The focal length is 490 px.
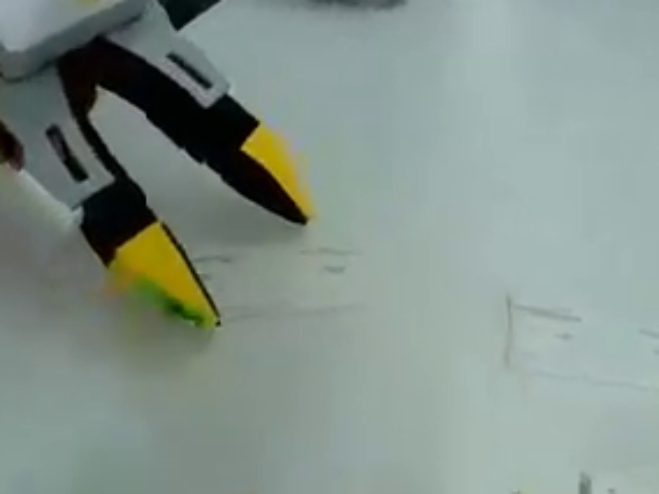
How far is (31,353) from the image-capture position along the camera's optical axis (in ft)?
0.605

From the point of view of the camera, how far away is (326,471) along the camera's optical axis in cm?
15.5

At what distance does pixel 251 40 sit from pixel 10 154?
301 mm

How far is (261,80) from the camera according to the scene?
35.6 cm

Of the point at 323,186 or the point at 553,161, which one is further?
the point at 553,161

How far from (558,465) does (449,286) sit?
93 millimetres

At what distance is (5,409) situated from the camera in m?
0.164

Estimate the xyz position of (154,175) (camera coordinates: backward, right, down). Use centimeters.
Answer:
(-27.2, -10.3, -4.2)

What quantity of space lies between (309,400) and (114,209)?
3.94 inches

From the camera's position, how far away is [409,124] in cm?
31.2

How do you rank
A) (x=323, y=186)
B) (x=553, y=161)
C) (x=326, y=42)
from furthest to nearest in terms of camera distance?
(x=326, y=42) > (x=553, y=161) > (x=323, y=186)

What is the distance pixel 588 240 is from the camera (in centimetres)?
23.9

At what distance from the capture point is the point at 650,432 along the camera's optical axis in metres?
0.159

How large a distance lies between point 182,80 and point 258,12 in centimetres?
33.1

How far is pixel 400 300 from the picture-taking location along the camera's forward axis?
0.684 ft

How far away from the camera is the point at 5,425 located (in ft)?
0.523

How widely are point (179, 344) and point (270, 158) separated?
8.8 cm

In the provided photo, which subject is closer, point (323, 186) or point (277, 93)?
point (323, 186)

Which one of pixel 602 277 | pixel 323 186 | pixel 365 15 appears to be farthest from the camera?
pixel 365 15

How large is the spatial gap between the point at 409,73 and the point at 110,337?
0.297 m

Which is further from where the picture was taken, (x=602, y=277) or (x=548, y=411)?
(x=602, y=277)

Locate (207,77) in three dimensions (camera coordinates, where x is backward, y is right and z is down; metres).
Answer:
(-0.206, -0.055, -0.076)

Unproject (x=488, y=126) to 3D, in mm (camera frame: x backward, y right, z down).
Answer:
(-317, 108, -84)
